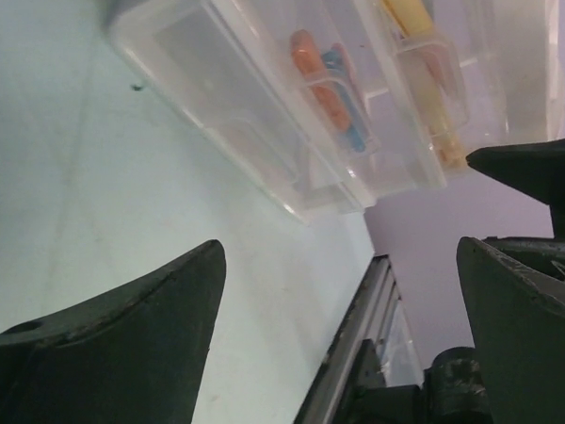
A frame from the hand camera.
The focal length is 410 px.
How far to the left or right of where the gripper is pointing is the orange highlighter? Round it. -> Left by 0.02 meters.
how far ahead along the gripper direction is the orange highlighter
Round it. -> 0.13 meters.
